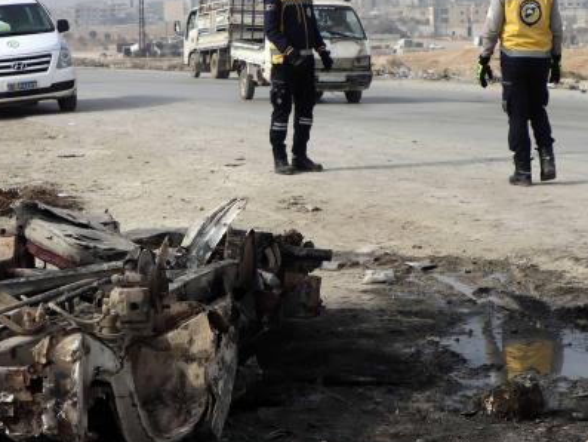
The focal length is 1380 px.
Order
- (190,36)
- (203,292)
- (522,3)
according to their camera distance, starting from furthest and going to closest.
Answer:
(190,36)
(522,3)
(203,292)

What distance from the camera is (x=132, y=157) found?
1620 centimetres

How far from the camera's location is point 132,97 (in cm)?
2823

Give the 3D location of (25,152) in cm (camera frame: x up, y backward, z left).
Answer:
(90, -1776, 349)

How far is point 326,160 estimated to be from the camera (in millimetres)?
15073

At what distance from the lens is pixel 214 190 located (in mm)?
13144

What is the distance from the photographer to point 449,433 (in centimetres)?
586

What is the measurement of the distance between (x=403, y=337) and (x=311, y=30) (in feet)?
19.6

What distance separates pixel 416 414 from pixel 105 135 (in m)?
13.6

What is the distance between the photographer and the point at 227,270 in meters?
6.33

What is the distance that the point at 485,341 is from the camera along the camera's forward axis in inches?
300

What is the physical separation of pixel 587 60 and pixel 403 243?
126 feet

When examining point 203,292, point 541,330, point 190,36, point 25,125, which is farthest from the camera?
point 190,36

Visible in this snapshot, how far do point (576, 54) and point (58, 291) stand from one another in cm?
4681

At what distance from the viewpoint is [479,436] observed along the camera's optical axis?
5.79 metres

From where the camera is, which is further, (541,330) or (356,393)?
(541,330)

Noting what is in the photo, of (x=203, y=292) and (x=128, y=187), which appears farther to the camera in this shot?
(x=128, y=187)

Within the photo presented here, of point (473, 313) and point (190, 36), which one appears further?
point (190, 36)

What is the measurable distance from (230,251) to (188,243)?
21cm

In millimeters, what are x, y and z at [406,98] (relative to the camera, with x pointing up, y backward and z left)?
(2352, -26866, -2155)

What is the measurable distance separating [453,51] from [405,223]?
50.0 metres

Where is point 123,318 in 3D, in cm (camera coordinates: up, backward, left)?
(-34, -485, 60)

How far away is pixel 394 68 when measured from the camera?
1812 inches
